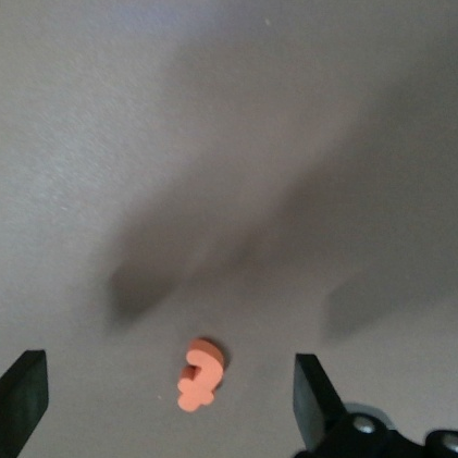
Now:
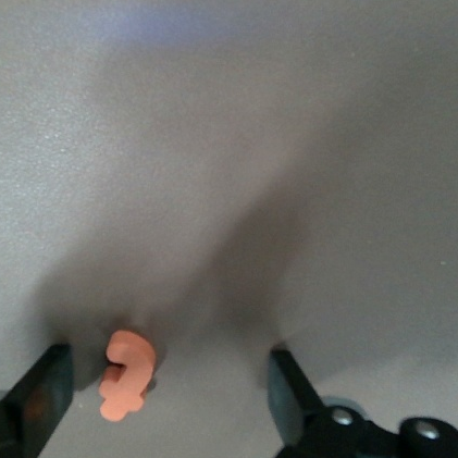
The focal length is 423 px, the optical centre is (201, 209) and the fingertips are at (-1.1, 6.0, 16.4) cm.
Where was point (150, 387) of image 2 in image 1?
[220, 385]
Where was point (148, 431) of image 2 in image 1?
[215, 420]
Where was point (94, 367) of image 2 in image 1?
[173, 366]
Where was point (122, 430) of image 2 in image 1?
[196, 419]
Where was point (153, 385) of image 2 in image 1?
[222, 384]
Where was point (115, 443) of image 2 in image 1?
[187, 429]
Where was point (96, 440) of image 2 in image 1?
[174, 426]
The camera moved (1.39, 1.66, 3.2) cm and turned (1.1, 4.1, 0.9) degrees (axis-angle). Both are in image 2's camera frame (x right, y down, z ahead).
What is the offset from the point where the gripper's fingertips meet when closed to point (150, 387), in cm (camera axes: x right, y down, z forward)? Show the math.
In image 1: (220, 385)
Lens distortion: small
Without the rotation = (220, 385) rotated by (-1.1, -4.1, -0.9) degrees = (193, 394)
Shift in x = 193 - 150 = 43 px
Pixels from centre = 193 - 201 = -8 px
Depth = (focal length * move right - pixels from centre * move ahead) / shift = (423 * 1.39 - (-8) * 3.2) / 43 = (587.97 - (-25.6)) / 43 = 613.57 / 43 = 14.3 cm
Right of the camera = (x - centre x) * depth / focal length = (150 - 201) * 14.3 / 423 = -1.7 cm
Down from the camera = (y - centre y) * depth / focal length = (387 - 209) * 14.3 / 423 = 6.0 cm
From the fingertips = (right, down, depth) - fingertips = (-1.7, 6.0, 14.3) - (-1.1, 6.0, 16.4) = (-0.6, 0.0, -2.1) cm
Between the fingers? yes
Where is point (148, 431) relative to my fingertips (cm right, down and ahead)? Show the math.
In image 1: (215, 420)
Lens distortion: small
Without the rotation = (215, 420) rotated by (-1.1, -4.1, -0.9) degrees = (188, 430)
Shift in x = 188 - 148 = 40 px
Pixels from centre = 188 - 201 = -13 px
Depth = (focal length * move right - pixels from centre * move ahead) / shift = (423 * 1.39 - (-13) * 3.2) / 40 = (587.97 - (-41.6)) / 40 = 629.57 / 40 = 15.7 cm
Right of the camera = (x - centre x) * depth / focal length = (148 - 201) * 15.7 / 423 = -2.0 cm
Down from the camera = (y - centre y) * depth / focal length = (431 - 209) * 15.7 / 423 = 8.2 cm
From the fingertips = (right, down, depth) - fingertips = (-2.0, 8.2, 15.7) - (-1.1, 6.0, 16.4) = (-0.9, 2.2, -0.7) cm
Between the fingers? no
